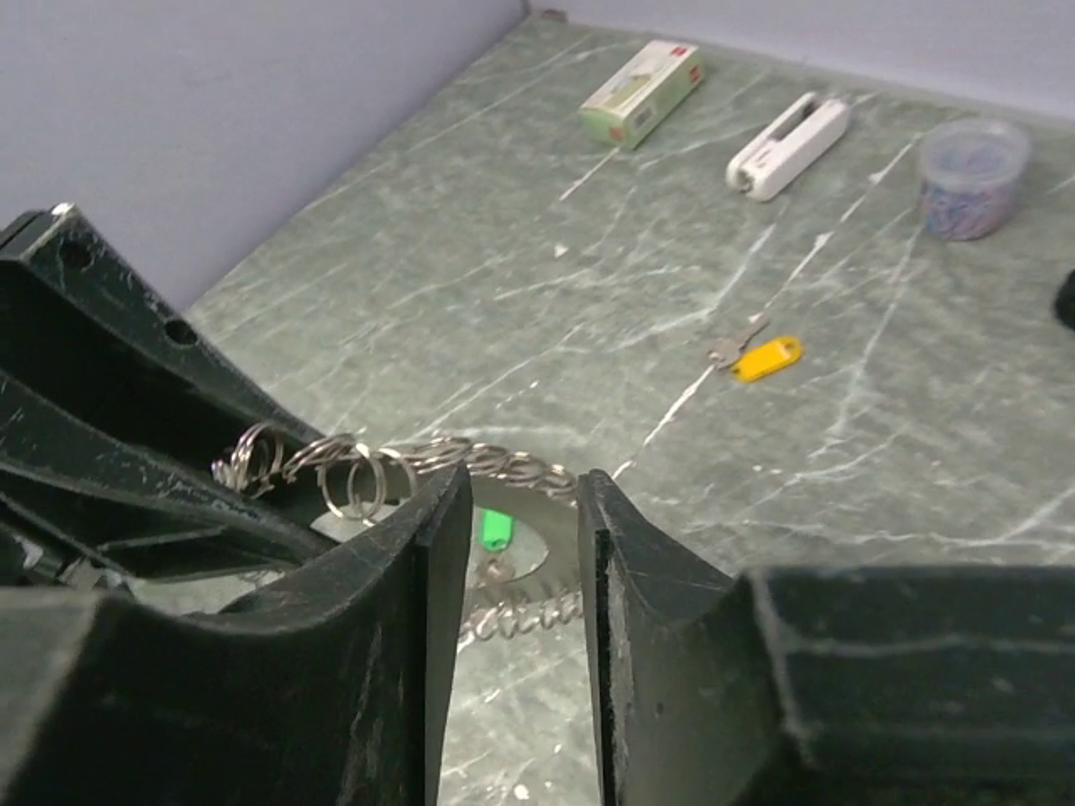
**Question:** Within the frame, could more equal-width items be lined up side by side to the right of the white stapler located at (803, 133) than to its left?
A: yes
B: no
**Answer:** B: no

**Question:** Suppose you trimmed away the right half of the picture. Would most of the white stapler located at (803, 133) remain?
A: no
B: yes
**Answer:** A: no

